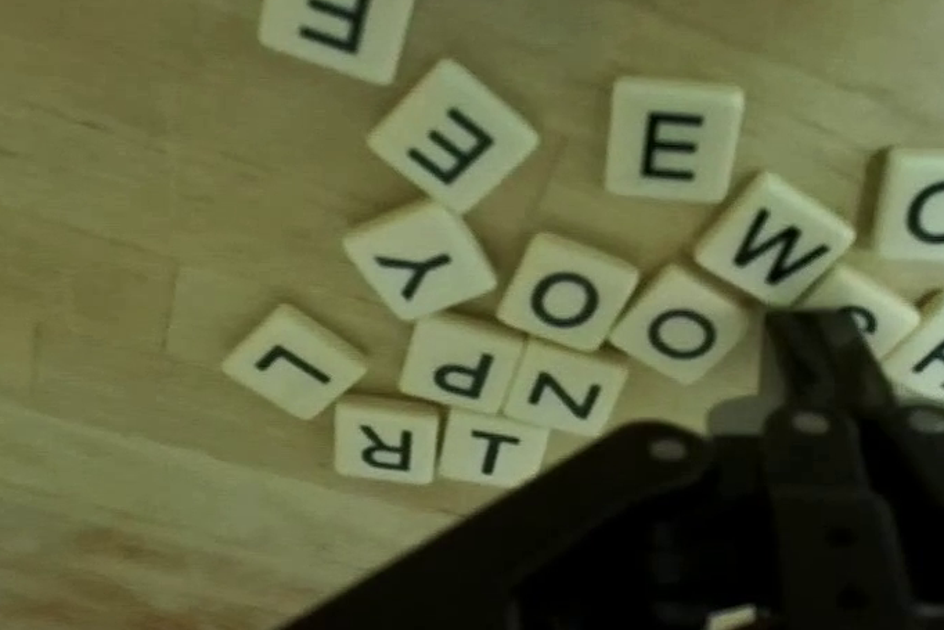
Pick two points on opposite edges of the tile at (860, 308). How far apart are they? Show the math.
Real size ≈ 1.8 cm
Endpoints: (819, 281), (905, 337)
Size in the image = √((905 − 819)² + (337 − 281)²) = 103 px
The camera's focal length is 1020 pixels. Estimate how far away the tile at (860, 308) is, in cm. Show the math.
Depth = focal length × real size ÷ size in the image = 1020 × 1.8 ÷ 103 = 17.8 cm
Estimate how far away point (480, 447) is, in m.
0.187
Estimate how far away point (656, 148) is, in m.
0.148
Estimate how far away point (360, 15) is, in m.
0.136
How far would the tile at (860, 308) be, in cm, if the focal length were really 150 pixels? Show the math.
Depth = focal length × real size ÷ size in the image = 150 × 1.8 ÷ 103 = 2.6 cm
